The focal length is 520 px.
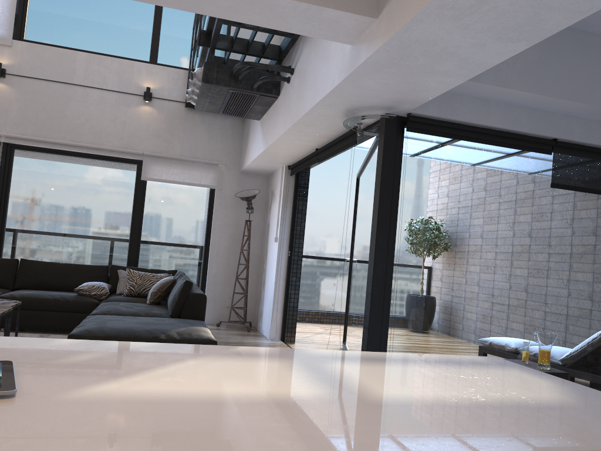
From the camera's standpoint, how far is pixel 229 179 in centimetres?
696

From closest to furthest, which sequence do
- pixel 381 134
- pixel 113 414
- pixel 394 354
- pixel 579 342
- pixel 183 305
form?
pixel 113 414 < pixel 394 354 < pixel 381 134 < pixel 579 342 < pixel 183 305

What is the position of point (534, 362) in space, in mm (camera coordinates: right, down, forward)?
(1807, 990, 4010)

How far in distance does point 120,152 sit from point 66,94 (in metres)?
0.94

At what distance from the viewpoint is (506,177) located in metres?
3.98

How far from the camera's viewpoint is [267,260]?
259 inches

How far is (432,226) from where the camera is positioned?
3805mm

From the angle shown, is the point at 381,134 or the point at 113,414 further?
the point at 381,134

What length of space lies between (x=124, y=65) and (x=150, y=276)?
2786 mm

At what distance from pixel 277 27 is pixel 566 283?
2.97 m

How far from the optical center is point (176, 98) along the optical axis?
6801 millimetres

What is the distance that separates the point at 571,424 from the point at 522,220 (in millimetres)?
3267

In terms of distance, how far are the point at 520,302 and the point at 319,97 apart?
217cm

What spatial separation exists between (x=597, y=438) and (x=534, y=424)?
0.10 meters

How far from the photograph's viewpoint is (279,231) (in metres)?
6.12

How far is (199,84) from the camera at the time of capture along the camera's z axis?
16.3 feet

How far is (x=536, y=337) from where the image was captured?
13.2 feet

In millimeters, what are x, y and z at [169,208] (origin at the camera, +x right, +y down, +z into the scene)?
(-1722, -325, 6830)

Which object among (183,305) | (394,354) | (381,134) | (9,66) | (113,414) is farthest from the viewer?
(9,66)

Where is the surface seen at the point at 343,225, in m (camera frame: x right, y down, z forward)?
(3.63, -0.66, 44.35)

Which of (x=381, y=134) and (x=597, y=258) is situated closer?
(x=381, y=134)

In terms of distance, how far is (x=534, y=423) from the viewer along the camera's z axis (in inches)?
38.8

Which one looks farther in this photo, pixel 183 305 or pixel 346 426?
pixel 183 305
